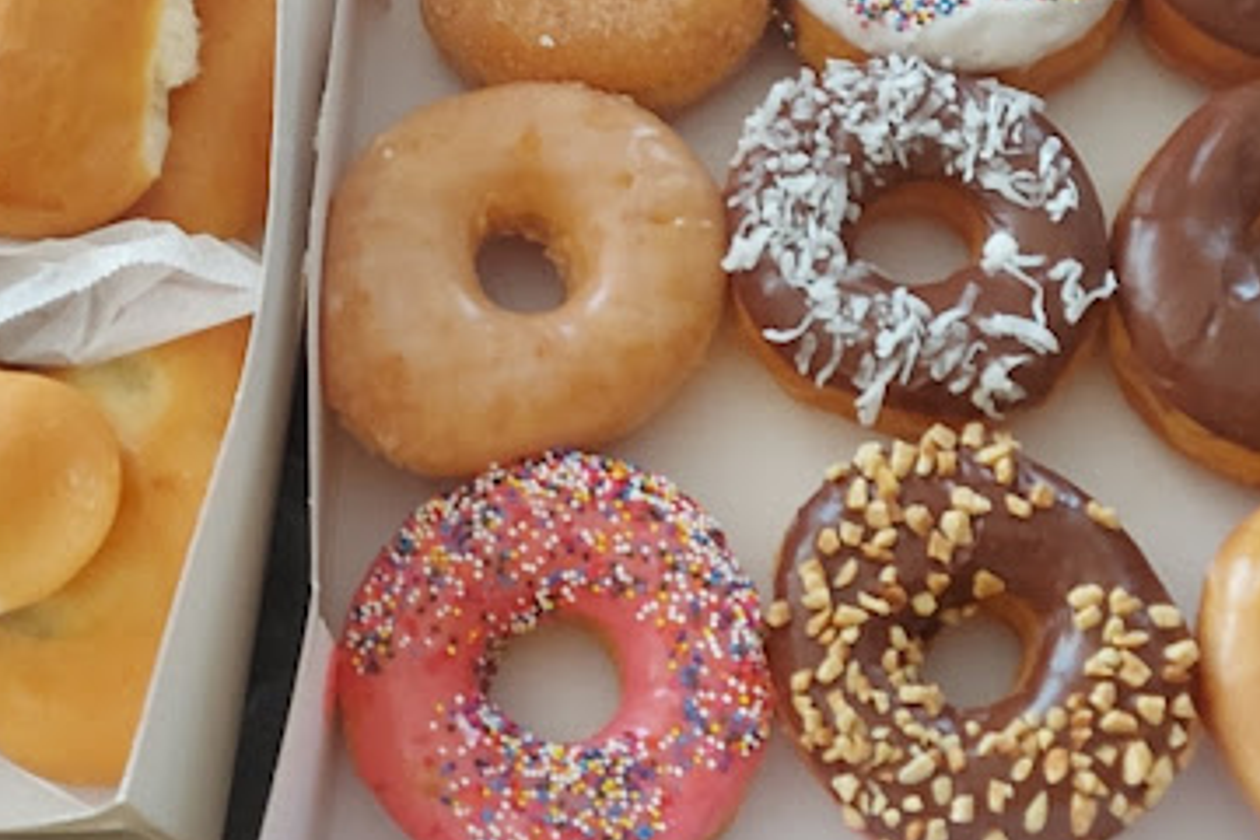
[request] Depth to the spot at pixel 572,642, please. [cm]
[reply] 58.5 cm.
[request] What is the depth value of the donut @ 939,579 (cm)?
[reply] 55.7 cm.
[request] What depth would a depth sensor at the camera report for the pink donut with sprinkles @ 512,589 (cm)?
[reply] 56.1 cm.
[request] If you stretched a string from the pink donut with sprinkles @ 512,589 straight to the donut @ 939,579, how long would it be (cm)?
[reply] 8.8 cm.
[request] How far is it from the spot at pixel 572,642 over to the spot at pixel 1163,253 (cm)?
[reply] 15.2 cm.
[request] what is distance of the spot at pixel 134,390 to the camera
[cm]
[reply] 55.3 cm.
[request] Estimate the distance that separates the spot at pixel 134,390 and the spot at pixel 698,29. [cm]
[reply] 15.1 cm.
